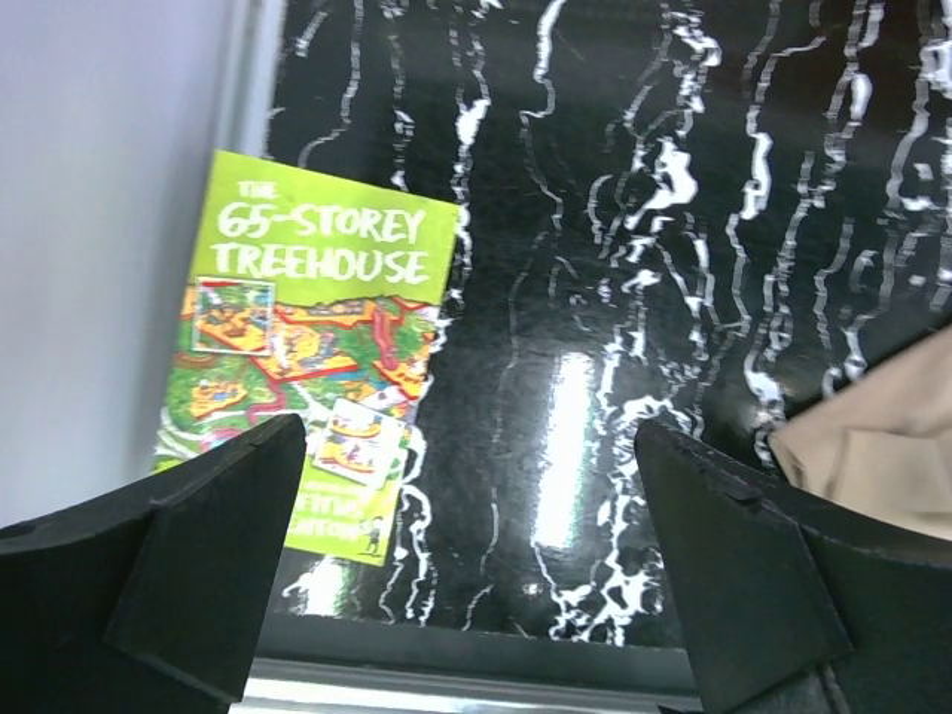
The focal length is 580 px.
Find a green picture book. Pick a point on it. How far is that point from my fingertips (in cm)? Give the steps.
Where the fingertips would meet: pixel (470, 437), depth ≈ 14.9 cm
Green picture book: pixel (305, 372), depth ≈ 30.4 cm
Forward = object depth - fingertip depth = 30.4 - 14.9 = 15.5 cm
Right of the fingertips ≈ -8.9 cm
Down from the fingertips ≈ -1.4 cm
Distance = √(forward² + right² + down²) = √(15.5² + (-8.9)² + (-1.4)²) = 17.9 cm
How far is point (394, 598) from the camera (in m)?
0.345
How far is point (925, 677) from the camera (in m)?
0.061
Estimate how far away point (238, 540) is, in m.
0.108
